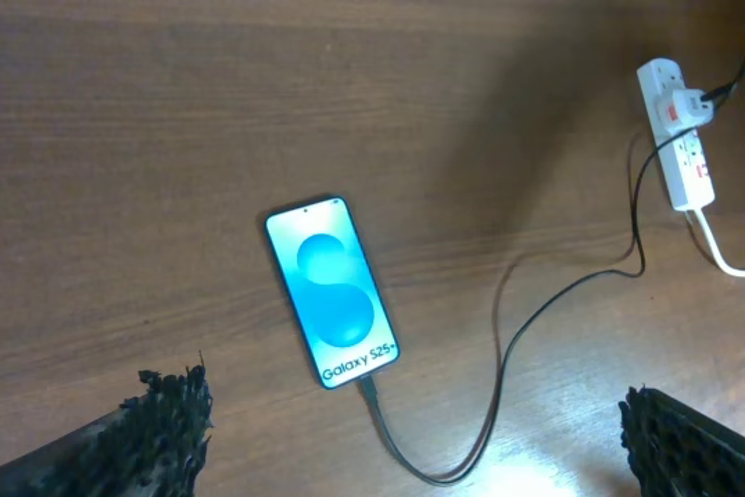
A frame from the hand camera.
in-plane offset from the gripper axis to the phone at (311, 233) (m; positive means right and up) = [-0.10, -0.09]
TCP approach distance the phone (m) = 0.29
